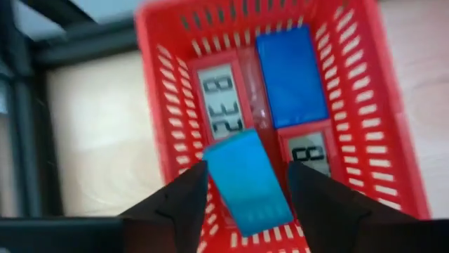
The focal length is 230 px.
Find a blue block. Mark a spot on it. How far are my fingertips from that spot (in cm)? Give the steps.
Where the fingertips would meet: at (247, 168), depth ≈ 11.0 cm
Blue block: at (239, 165), depth ≈ 12.6 cm
Ahead = object depth - fingertip depth = 12.6 - 11.0 = 1.6 cm
Right of the fingertips ≈ -0.3 cm
Down from the fingertips ≈ 0.1 cm
Total distance = √(ahead² + right² + down²) = √(1.6² + (-0.3)² + 0.1²) = 1.6 cm
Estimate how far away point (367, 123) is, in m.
0.117
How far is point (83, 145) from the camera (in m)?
0.176
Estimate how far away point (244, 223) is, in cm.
12.5
